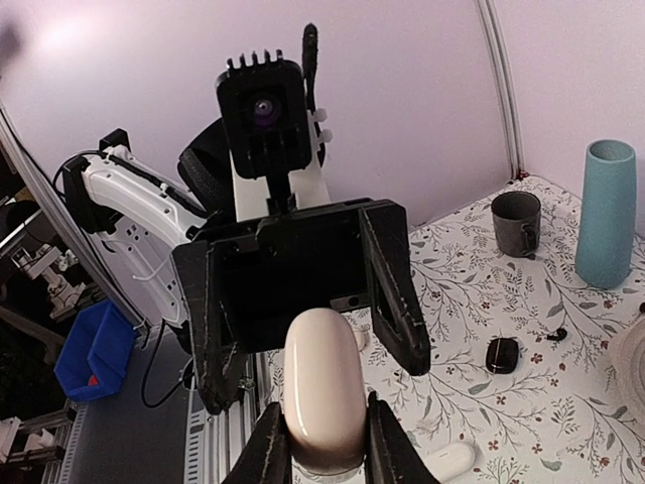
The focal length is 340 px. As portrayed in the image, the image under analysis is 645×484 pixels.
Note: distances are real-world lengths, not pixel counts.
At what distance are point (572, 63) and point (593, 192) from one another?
0.278 m

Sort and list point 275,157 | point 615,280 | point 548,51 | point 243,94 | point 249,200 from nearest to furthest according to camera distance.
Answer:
point 243,94, point 275,157, point 249,200, point 615,280, point 548,51

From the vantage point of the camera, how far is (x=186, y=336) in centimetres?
49.2

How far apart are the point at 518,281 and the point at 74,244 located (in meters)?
0.896

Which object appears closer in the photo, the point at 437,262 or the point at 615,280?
the point at 615,280

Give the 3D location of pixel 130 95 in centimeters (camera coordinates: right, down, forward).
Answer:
(-36.4, -27.2, 53.8)

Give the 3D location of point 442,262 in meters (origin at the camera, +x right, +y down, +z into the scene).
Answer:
(0.221, 0.042, 0.612)

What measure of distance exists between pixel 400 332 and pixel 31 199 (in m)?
0.921

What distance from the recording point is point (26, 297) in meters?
1.023

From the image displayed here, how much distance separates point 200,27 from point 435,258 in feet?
2.011

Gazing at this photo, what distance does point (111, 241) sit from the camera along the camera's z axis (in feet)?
1.323

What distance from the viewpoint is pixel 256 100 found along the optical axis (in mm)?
134

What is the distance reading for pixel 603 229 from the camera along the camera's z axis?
36.2 cm

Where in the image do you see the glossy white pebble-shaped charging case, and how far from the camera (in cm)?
[323,388], 8.1 cm

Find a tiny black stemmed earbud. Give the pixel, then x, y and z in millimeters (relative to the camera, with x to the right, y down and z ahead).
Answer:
(555, 336), at (324, 134, 392)

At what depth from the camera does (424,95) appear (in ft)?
2.144

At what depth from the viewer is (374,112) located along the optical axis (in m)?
0.654

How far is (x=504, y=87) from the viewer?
2.147 ft

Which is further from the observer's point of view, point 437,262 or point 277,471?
point 437,262
